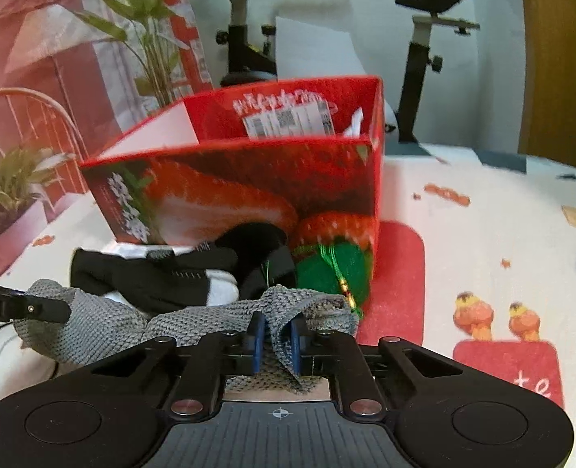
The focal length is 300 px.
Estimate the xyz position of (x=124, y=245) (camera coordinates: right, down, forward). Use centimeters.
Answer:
(-19.9, 1.2, 33.3)

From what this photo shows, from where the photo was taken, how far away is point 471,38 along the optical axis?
2.619 ft

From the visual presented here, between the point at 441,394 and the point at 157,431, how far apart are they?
0.06 m

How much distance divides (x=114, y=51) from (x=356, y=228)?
27.64 inches

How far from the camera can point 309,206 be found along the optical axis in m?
0.22

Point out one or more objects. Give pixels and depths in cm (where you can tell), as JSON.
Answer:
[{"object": "green felt ornament", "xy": [336, 272], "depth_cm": 20.2}, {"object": "cloth", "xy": [194, 321]}]

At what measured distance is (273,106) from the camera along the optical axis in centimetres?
40.3

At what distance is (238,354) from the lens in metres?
0.09

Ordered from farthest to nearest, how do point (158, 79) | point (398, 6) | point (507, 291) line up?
point (398, 6) > point (158, 79) > point (507, 291)

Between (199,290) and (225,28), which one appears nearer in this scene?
(199,290)

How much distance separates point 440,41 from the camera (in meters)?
0.86

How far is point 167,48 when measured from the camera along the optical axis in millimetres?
687

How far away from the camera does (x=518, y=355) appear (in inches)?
6.53

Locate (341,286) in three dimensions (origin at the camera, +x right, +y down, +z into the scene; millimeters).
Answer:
(36, 35, 200)

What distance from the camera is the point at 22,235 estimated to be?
41.3 centimetres

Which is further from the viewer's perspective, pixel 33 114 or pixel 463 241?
pixel 33 114

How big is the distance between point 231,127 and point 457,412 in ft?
1.50

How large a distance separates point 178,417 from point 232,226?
0.707ft
